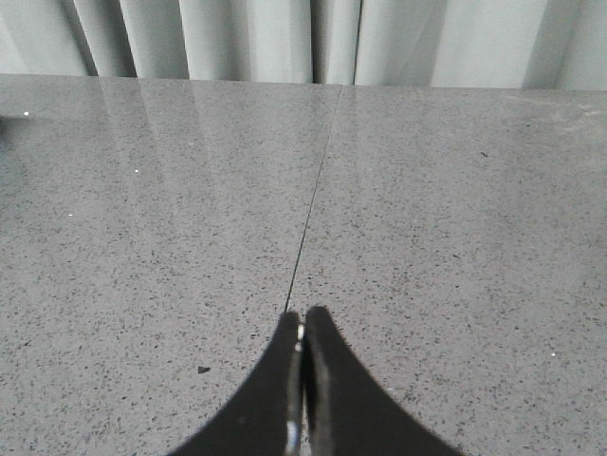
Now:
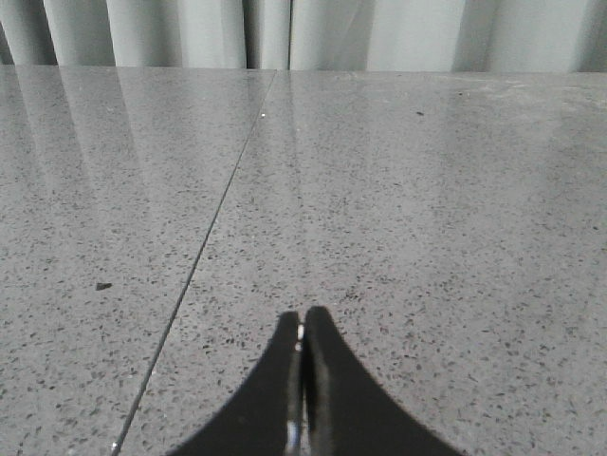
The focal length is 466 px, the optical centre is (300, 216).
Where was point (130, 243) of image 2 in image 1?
[219, 320]
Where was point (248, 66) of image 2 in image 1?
[315, 79]
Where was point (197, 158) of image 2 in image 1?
[270, 212]
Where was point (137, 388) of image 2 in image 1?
out of view
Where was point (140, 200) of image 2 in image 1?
[224, 267]
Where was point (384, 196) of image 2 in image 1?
[442, 272]
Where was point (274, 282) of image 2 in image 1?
hidden
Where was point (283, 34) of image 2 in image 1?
[350, 49]
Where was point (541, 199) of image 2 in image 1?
[594, 285]
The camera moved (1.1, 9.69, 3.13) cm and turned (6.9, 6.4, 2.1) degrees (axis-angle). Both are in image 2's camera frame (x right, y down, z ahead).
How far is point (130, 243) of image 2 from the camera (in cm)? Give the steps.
Match in image 1: (219, 320)
Lens distortion: small
Without the rotation = (219, 320) rotated by (-6.9, -6.4, -2.1) degrees = (165, 389)
Disparity in y = 389 − 243 = 146 px
Pixels from centre = 389 − 216 = 173 px
Depth = (focal length × move down − pixels from centre × move ahead) ÷ disparity = (466 × 9.69 − 173 × 3.13) ÷ 146 = (4515.54 − 541.49) ÷ 146 = 3974.05 ÷ 146 = 27.2 cm
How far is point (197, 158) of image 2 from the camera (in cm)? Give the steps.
Match in image 1: (270, 212)
Lens distortion: small
Without the rotation = (270, 212) rotated by (-6.9, -6.4, -2.1) degrees = (218, 271)
Disparity in y = 271 − 158 = 113 px
Pixels from centre = 271 − 216 = 55 px
Depth = (focal length × move down − pixels from centre × move ahead) ÷ disparity = (466 × 9.69 − 55 × 3.13) ÷ 113 = (4515.54 − 172.15) ÷ 113 = 4343.39 ÷ 113 = 38.4 cm
